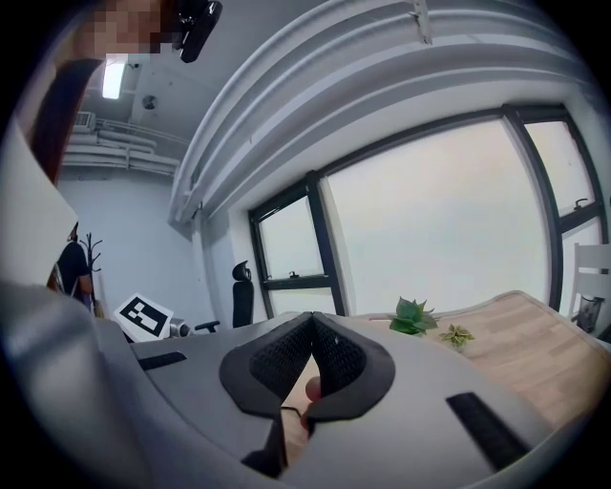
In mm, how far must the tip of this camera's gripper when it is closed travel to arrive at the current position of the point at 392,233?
949

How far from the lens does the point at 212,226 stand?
1719 mm

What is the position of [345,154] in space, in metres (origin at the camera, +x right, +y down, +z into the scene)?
(0.225, -0.655, 0.937)

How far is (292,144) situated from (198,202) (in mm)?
1289

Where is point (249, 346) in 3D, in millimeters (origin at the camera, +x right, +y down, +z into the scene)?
(-33, 52, 60)

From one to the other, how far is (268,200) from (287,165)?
1.853 feet

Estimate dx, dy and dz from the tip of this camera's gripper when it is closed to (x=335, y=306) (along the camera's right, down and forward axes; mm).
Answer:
(169, 416, 928)

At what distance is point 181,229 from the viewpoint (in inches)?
65.12

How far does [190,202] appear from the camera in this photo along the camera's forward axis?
133.2 centimetres

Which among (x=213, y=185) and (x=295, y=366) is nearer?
(x=295, y=366)

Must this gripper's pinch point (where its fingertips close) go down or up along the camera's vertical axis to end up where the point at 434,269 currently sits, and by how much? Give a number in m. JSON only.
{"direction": "down", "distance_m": 0.109}

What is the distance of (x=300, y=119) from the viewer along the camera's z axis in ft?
2.579

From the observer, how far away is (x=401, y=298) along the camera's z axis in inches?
16.32

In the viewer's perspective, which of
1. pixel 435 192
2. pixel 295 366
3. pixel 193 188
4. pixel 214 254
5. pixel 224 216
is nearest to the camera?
pixel 295 366

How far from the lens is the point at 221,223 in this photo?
1.537 meters

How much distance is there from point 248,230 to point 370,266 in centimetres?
131.2

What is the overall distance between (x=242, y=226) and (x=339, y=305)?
4.144ft

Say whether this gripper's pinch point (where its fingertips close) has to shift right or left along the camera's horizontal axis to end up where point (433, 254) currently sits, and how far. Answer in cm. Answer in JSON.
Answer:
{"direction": "right", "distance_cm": 75.3}

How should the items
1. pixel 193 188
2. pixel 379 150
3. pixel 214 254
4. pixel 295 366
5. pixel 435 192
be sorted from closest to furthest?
pixel 295 366 < pixel 435 192 < pixel 379 150 < pixel 193 188 < pixel 214 254

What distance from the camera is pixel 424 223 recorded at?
76.9cm

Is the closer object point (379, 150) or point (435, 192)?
point (435, 192)

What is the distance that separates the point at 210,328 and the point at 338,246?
53.48 inches

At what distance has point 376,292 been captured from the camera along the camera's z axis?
96.8 centimetres

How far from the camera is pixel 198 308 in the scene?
1.581 metres

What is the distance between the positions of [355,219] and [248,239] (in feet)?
3.782

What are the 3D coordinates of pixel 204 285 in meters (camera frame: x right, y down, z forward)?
(-1.371, 0.514, 1.517)

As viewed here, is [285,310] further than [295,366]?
Yes
